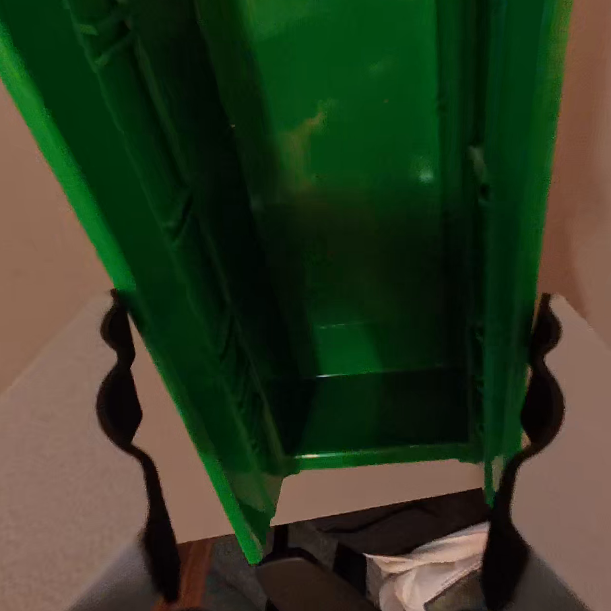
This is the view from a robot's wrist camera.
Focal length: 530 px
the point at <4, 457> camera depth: 3.2 in
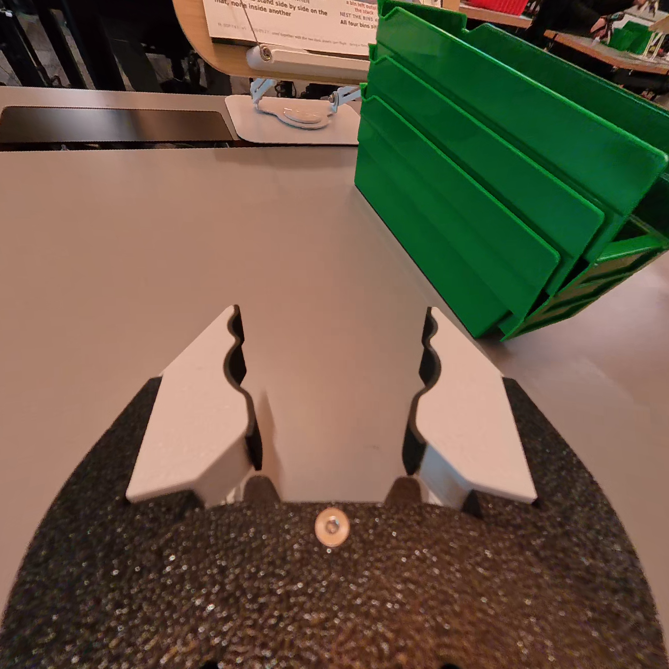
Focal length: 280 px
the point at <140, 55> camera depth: 53.0 in
